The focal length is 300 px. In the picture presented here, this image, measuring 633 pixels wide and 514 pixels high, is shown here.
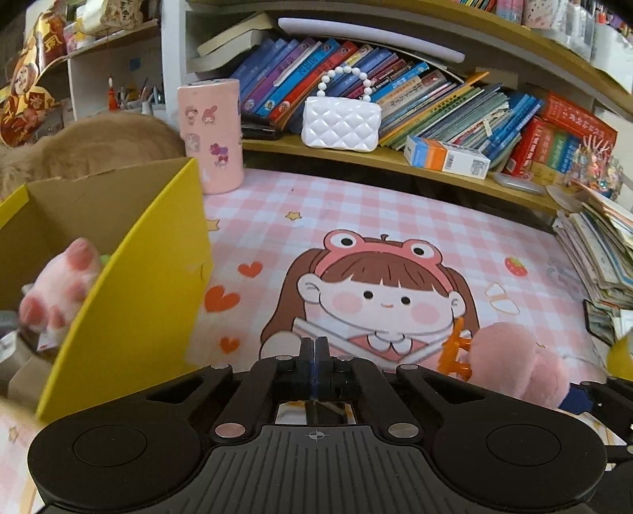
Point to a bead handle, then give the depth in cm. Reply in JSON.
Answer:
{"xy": [347, 70], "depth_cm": 38.8}

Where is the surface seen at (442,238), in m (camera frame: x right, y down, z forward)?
(0.165, -0.045, 0.365)

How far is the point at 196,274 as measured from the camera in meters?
0.232

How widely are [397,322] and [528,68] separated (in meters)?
0.604

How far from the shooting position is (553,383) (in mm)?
115

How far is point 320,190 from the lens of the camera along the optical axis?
1.405 feet

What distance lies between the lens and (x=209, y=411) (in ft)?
0.235

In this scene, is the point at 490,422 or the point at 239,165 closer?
the point at 490,422

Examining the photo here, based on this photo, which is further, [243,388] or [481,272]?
[481,272]

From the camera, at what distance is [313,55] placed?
40.7cm

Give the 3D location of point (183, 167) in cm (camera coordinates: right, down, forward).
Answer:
(-10.0, -7.8, 19.5)

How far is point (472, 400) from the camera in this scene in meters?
0.070

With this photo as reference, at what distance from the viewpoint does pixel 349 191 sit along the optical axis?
0.433m

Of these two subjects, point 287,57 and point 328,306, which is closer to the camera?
point 328,306

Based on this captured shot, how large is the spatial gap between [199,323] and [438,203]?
39.0cm

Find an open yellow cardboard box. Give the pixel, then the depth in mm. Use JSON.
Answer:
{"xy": [131, 308], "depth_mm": 129}

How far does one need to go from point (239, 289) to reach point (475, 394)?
0.764 ft

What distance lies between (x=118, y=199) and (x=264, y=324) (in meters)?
0.174

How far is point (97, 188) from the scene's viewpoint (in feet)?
0.675

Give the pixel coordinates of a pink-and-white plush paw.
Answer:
[59,288]
